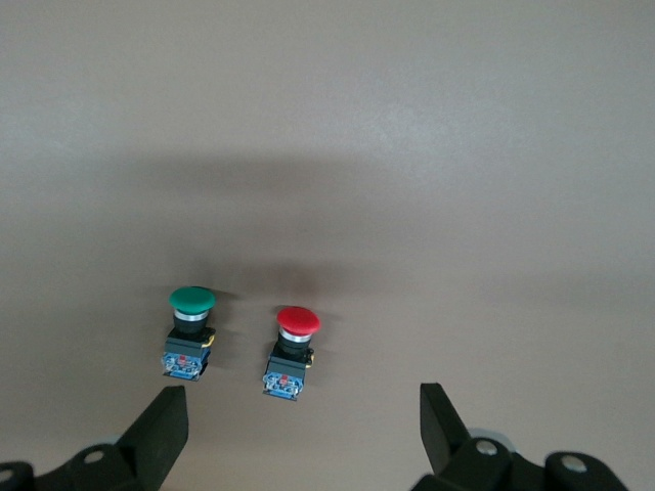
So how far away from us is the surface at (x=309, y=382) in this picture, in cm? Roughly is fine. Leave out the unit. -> 39
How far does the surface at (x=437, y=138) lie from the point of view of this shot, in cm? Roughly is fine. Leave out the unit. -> 33
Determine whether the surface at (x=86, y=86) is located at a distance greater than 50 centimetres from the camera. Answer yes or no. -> No
